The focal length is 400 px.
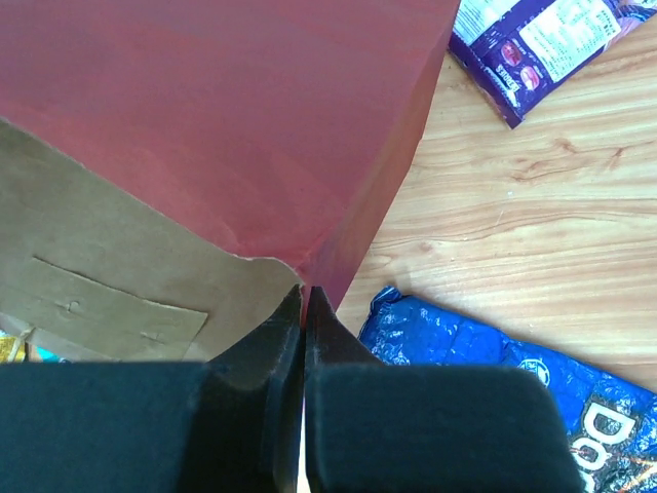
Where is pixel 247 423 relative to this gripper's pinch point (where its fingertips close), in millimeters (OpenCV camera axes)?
(-3, 3, -100)

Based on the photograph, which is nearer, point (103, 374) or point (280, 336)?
point (103, 374)

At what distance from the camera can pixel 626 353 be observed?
1.047 ft

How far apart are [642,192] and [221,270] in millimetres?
333

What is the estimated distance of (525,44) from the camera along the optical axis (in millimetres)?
306

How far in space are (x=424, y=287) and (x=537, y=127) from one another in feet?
0.534

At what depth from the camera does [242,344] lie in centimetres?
9.0

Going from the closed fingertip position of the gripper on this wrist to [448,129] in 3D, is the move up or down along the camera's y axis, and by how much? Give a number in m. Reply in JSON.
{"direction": "up", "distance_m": 0.118}

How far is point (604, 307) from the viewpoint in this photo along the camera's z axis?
0.322 m

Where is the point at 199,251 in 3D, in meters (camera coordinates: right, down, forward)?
(-0.058, 0.003, 0.185)

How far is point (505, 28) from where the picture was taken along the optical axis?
307mm

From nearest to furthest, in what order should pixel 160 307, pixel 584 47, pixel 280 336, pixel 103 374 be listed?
pixel 103 374, pixel 280 336, pixel 160 307, pixel 584 47

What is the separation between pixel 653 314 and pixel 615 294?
3.1 cm

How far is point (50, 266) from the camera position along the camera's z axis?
0.189m

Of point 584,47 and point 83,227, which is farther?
point 584,47

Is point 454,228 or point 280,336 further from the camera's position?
point 454,228

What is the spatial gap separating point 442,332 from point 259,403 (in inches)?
11.86

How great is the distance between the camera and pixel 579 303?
0.325 m

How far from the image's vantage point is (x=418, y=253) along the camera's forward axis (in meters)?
0.349

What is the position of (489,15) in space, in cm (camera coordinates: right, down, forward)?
(12.8, -17.8, 30.9)

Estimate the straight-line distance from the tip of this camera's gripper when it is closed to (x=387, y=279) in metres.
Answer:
0.215

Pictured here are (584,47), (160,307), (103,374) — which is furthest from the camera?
(584,47)

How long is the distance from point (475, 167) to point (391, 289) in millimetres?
126

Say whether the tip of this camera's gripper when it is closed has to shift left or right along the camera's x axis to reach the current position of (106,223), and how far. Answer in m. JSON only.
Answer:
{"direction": "left", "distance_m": 0.097}

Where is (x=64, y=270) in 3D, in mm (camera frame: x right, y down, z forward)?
(-124, 13, 188)

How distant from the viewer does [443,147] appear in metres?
0.344

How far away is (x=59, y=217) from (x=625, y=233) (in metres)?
0.391
